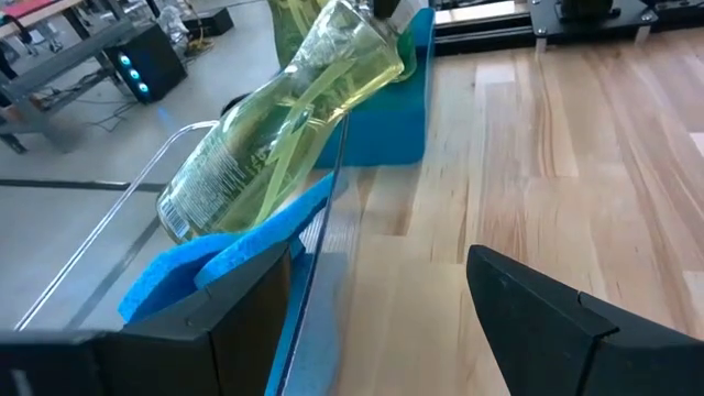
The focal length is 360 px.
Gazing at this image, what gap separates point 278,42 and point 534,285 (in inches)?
15.45

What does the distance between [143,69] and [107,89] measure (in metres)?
1.029

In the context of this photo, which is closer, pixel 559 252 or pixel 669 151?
pixel 559 252

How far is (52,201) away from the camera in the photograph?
231.1 centimetres

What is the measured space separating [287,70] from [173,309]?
0.199 meters

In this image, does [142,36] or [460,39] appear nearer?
[460,39]

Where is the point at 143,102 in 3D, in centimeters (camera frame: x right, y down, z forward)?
(-192.3, -89.3, 322.1)

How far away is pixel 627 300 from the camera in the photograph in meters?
0.221

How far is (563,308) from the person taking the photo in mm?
67

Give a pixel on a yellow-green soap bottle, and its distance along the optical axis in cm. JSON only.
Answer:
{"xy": [285, 143], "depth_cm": 23.8}

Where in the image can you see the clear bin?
[144,188]

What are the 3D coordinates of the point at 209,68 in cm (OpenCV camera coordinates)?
(-141.6, -128.9, 345.9)

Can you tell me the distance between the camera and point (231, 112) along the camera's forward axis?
0.241 meters

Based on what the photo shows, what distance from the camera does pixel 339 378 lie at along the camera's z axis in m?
0.227

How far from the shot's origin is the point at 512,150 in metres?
0.343

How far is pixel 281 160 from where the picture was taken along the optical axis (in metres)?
0.240

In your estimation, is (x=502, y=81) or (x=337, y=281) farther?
(x=502, y=81)

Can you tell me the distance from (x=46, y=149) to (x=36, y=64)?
2.230ft

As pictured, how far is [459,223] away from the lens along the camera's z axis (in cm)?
29.5

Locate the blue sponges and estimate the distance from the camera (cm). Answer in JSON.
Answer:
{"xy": [220, 259], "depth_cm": 20.8}
